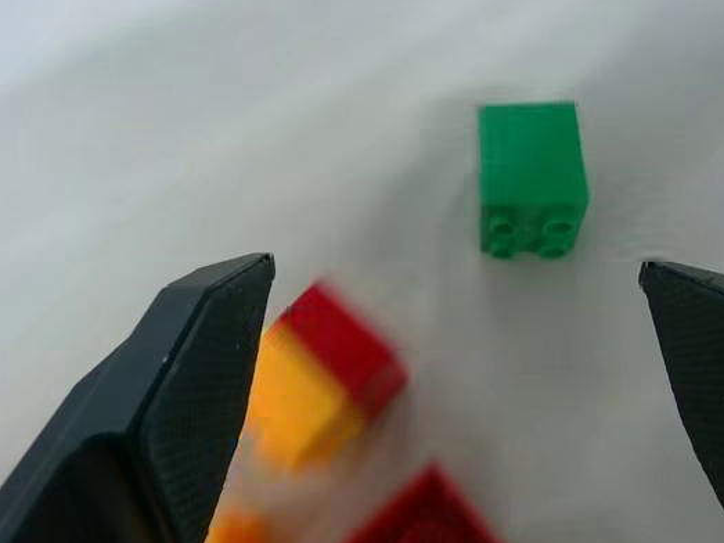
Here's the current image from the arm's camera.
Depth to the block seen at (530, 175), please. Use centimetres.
16.8

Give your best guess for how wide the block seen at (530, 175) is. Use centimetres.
3.2

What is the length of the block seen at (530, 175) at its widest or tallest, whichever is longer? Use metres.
0.050

